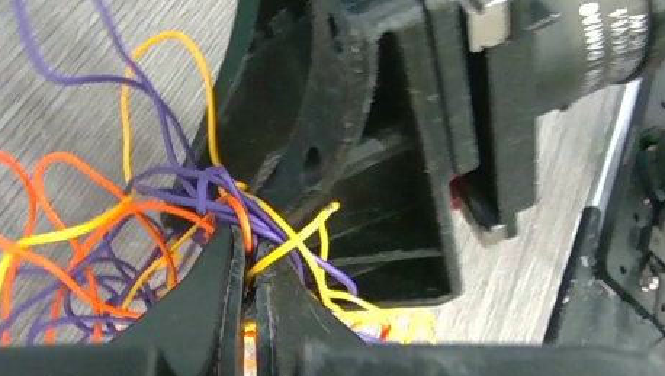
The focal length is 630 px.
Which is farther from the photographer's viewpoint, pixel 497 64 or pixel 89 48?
pixel 89 48

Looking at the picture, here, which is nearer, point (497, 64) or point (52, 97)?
point (497, 64)

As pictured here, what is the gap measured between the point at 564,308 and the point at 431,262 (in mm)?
235

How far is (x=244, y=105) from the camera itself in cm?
17.5

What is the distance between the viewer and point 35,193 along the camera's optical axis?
219 mm

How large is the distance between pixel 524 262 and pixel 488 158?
9.28 inches

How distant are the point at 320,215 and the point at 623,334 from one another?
31.2 centimetres

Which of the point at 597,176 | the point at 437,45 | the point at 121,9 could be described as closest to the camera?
the point at 437,45

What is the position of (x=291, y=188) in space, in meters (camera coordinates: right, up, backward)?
(-0.010, 0.000, -0.143)

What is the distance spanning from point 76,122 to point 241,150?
0.094 metres

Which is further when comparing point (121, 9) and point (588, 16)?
point (121, 9)

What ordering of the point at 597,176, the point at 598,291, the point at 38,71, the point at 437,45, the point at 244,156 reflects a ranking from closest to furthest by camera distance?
the point at 437,45
the point at 244,156
the point at 38,71
the point at 598,291
the point at 597,176

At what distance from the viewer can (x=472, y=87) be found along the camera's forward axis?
5.14 inches

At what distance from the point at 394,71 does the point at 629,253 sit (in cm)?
34.0

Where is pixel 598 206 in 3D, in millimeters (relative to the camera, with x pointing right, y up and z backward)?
(166, -12, -414)

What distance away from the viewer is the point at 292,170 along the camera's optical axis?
0.143 metres

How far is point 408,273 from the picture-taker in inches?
6.90

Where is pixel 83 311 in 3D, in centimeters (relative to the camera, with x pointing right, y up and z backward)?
(-9.3, -4.6, -22.5)

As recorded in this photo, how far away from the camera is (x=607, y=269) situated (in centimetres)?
39.0

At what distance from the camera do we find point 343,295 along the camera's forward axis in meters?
0.167

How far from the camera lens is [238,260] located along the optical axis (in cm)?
13.6

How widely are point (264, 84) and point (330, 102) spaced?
52 mm

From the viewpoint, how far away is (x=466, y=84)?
11.9cm
